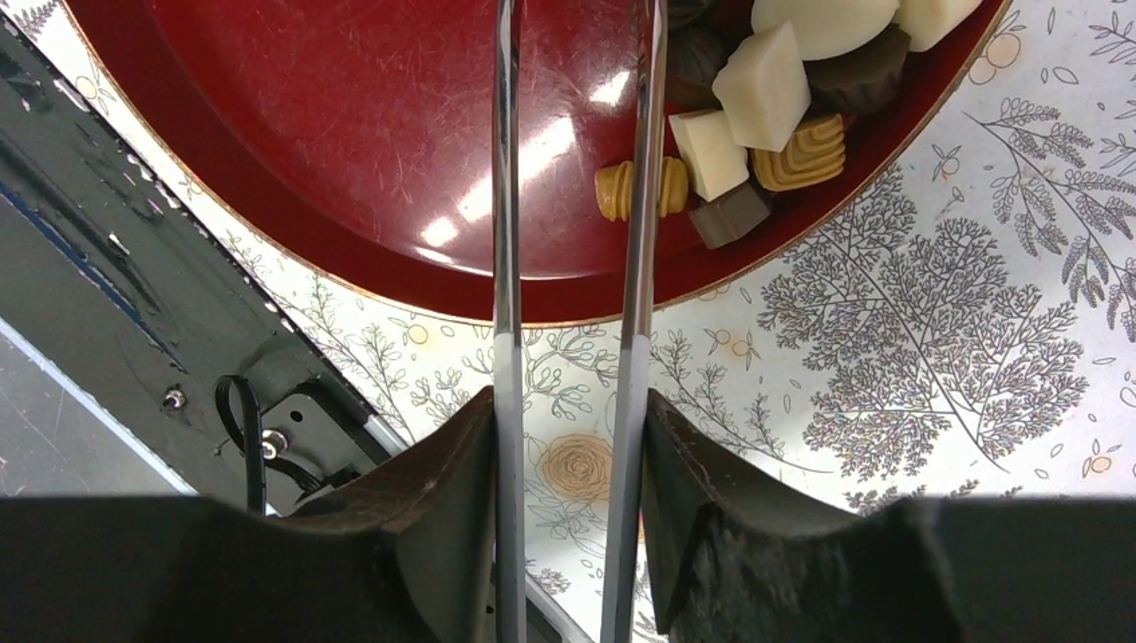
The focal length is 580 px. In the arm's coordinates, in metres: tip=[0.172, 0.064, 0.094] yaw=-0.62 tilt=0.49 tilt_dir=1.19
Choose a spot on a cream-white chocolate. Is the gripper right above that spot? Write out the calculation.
Cream-white chocolate: pixel (762, 97)
Where the gripper would land: (596, 305)
Offset right in the image ≈ 0.049 m
Offset up in the image ≈ 0.071 m
Image right, in the arm's axes = (cos(yaw), sin(yaw)) = (cos(-0.62), sin(-0.62)) = (0.814, -0.581)
Image up, in the arm's axes = (-sin(yaw), cos(yaw)) = (0.581, 0.814)
Move = offset right × image right + offset up × image up = 0.049 × (0.814, -0.581) + 0.071 × (0.581, 0.814) = (0.081, 0.029) m
Goal = tip + move = (0.172, 0.064) + (0.081, 0.029) = (0.253, 0.093) m
Distance to move = √(0.081² + 0.029²) = 0.086 m
Lined up (within 0.02 m)? 0.086 ≥ 0.02, so no
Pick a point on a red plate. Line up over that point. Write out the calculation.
Red plate: pixel (314, 99)
Where the gripper would land: (596, 305)
Offset right in the image ≈ -0.106 m
Offset up in the image ≈ 0.071 m
Image right, in the arm's axes = (cos(yaw), sin(yaw)) = (cos(-0.62), sin(-0.62)) = (0.814, -0.581)
Image up, in the arm's axes = (-sin(yaw), cos(yaw)) = (0.581, 0.814)
Move = offset right × image right + offset up × image up = -0.106 × (0.814, -0.581) + 0.071 × (0.581, 0.814) = (-0.045, 0.119) m
Goal = tip + move = (0.172, 0.064) + (-0.045, 0.119) = (0.127, 0.183) m
Distance to move = √((-0.045)² + 0.119²) = 0.127 m
Lined up before the move (within 0.02 m)? 0.127 ≥ 0.02, so no
